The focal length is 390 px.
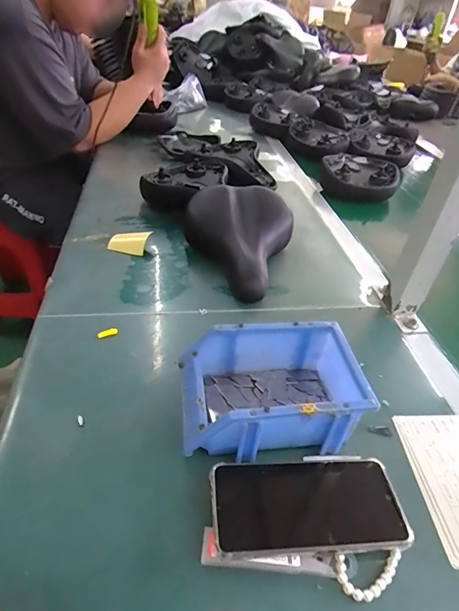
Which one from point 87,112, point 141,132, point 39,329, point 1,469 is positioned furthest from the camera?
point 141,132

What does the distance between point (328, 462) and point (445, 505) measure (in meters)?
0.116

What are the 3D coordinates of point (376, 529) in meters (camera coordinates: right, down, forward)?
(0.123, 0.187, 0.325)

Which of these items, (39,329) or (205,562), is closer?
(205,562)

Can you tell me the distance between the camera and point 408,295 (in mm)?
562

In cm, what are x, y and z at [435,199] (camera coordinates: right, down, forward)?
(25.5, -13.0, 48.0)

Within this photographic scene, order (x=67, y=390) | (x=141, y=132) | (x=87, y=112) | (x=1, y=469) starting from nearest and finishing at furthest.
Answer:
(x=1, y=469) → (x=67, y=390) → (x=87, y=112) → (x=141, y=132)

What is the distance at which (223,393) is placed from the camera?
444 millimetres

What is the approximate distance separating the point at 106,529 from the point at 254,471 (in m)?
0.134

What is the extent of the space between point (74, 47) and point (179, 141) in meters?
0.615

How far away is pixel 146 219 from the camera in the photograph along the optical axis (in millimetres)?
774

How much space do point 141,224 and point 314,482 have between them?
1.899ft

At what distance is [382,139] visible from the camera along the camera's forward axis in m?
1.281

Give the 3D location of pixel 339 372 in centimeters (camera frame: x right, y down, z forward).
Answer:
(12.4, 7.6, 44.0)

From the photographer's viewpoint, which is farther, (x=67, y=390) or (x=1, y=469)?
(x=67, y=390)

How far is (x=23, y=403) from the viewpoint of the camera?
42.6 centimetres

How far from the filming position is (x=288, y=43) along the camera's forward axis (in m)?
2.021

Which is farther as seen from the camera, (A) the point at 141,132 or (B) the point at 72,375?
(A) the point at 141,132

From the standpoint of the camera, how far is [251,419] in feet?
1.112

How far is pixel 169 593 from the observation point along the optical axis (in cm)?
30.3

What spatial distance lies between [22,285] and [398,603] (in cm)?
172.1

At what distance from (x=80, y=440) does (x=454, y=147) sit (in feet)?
1.713

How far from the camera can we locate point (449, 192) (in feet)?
1.524
